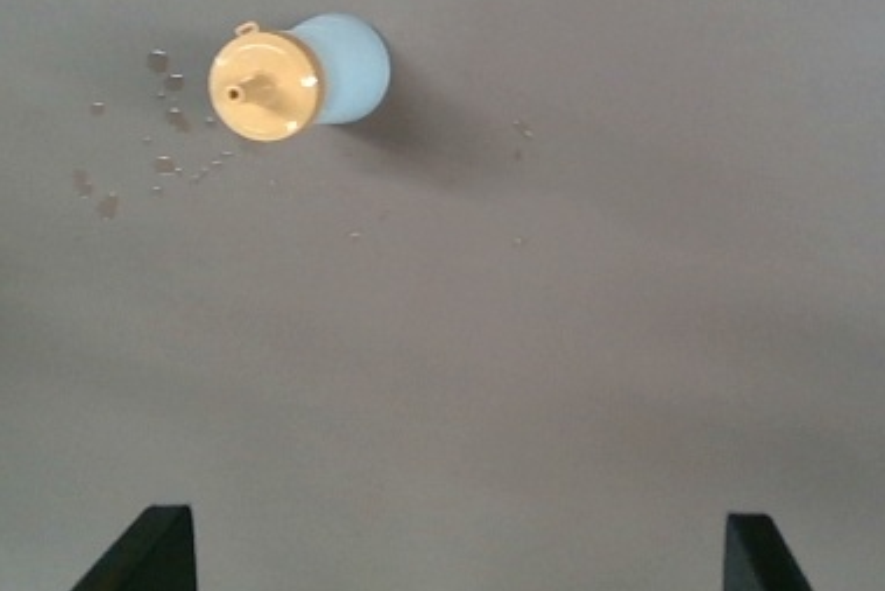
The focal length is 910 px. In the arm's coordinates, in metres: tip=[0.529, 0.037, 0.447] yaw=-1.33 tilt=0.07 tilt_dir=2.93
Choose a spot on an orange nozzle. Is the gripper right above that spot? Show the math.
Orange nozzle: at (265, 82)
Spot straight below the gripper: (524, 172)
Gap right in the image ~ -0.120 m
Gap up in the image ~ 0.070 m
Image right, in the arm's axes = (cos(yaw), sin(yaw)) = (cos(-1.33), sin(-1.33)) = (0.238, -0.971)
Image up, in the arm's axes = (-sin(yaw), cos(yaw)) = (0.971, 0.238)
Move = gap right * image right + gap up * image up = -0.120 * (0.238, -0.971) + 0.070 * (0.971, 0.238) = (0.039, 0.133) m
Target = tip + move = (0.529, 0.037) + (0.039, 0.133) = (0.568, 0.170) m
Distance to move = sqrt(0.039**2 + 0.133**2) = 0.139 m
Lined up (within 0.02 m)? 0.139 >= 0.02, so no
